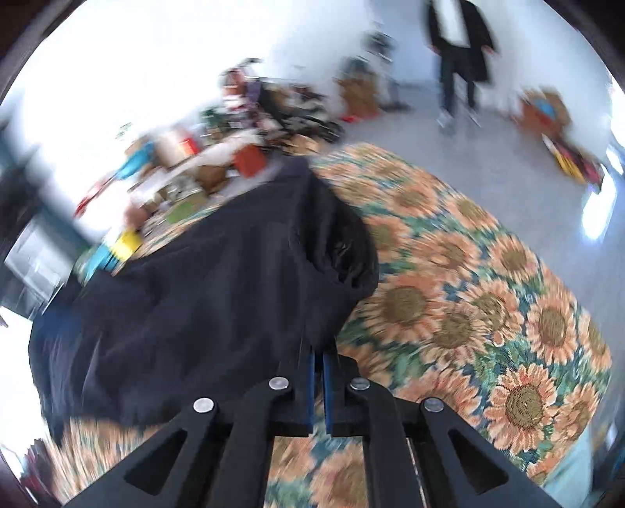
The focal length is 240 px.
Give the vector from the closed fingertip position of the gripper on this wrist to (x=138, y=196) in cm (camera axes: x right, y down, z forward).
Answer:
(-164.2, -72.9, 160.0)

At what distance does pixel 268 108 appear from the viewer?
1.604 meters

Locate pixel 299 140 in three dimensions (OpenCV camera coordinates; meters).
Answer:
(-0.135, -1.149, 1.903)

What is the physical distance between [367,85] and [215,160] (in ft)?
5.909

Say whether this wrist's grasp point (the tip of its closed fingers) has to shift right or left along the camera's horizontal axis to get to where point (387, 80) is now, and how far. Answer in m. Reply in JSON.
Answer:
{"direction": "right", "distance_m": 0.887}

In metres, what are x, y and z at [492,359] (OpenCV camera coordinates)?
(0.155, 0.077, 0.158)

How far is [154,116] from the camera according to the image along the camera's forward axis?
159.0 cm

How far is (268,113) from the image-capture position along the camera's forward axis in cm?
167.6

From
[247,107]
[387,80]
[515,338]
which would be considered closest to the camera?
[515,338]

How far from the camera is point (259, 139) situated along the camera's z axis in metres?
1.900

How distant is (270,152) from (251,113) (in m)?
0.482

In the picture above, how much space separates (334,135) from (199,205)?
4.422 ft

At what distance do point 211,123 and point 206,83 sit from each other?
1.472ft

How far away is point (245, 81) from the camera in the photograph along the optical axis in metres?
1.368

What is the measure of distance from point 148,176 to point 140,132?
0.578m

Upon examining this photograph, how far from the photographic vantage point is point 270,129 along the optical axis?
73.04 inches

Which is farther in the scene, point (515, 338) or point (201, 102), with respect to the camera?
point (201, 102)

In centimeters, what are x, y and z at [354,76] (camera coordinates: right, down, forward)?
(42.3, -206.6, 192.6)

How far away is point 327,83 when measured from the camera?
80.36 inches

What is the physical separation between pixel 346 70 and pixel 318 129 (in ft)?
2.942

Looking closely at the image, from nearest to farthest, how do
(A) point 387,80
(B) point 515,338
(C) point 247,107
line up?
(B) point 515,338 → (C) point 247,107 → (A) point 387,80

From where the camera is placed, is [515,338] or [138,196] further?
[138,196]

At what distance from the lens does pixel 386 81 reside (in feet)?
7.125

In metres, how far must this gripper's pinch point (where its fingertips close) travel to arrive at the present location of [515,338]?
0.188

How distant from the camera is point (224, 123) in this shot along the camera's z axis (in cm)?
182.7
